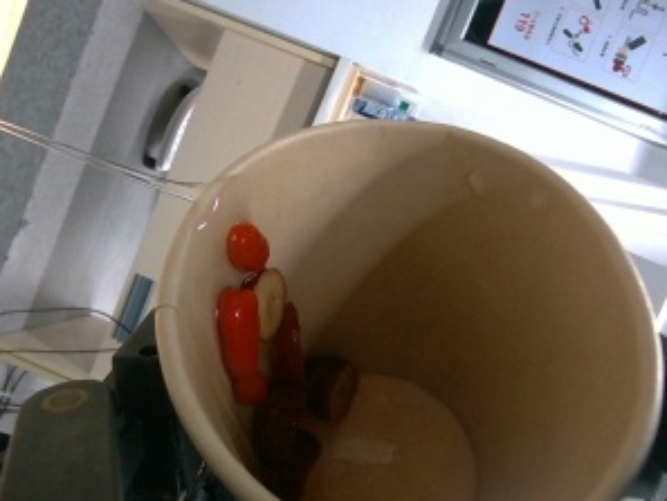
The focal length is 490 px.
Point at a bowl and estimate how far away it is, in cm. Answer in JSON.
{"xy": [454, 263], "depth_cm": 11.6}
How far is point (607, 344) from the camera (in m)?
0.079
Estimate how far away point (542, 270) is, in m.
0.093
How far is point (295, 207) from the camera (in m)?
0.097
